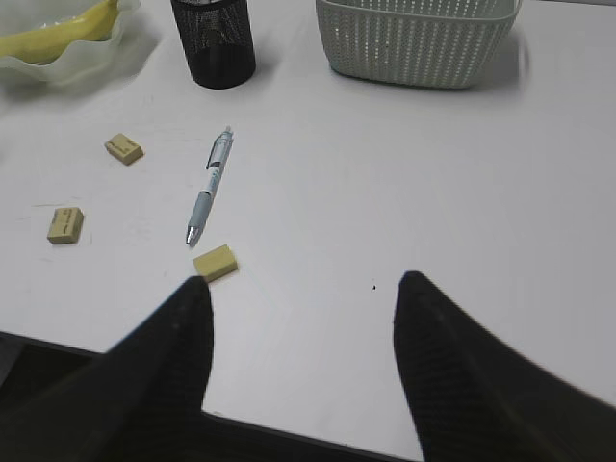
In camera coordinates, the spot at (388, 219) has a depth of 39.3 cm.
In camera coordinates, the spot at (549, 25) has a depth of 54.8 cm.
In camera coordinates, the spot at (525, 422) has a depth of 6.3 cm.
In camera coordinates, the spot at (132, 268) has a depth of 37.7 cm.
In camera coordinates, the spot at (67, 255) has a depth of 38.7 cm.
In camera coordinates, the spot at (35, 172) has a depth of 44.3 cm.
